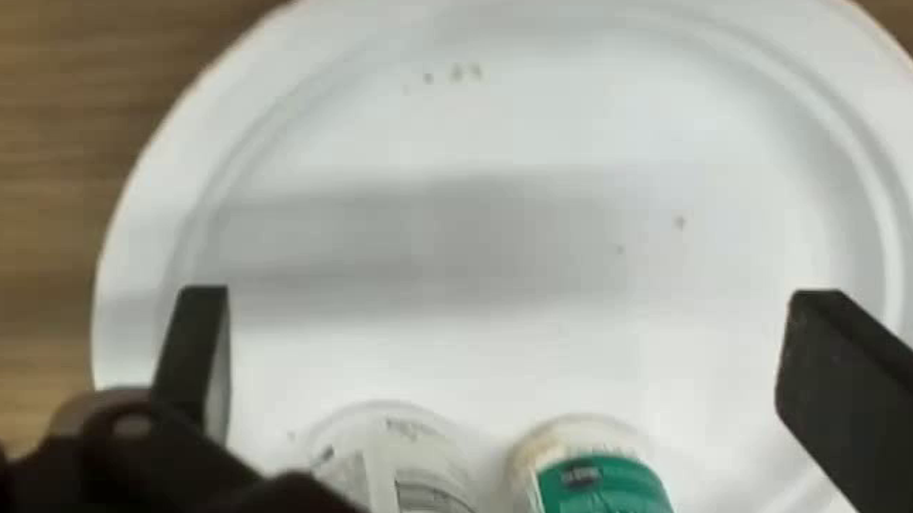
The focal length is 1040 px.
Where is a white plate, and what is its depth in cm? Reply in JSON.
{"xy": [570, 134], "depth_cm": 25.1}
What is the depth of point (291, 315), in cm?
27.3
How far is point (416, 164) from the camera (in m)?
0.255
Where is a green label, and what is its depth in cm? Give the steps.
Location: (601, 498)
Edges: (534, 504), (669, 504)
Size in the image = 669 − 534 = 135 px
Actual size ≈ 3.4 cm
Distance = focal length × actual size / size in the image = 1040 × 3.4 / 135 = 26.2 cm
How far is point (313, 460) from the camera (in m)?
0.286
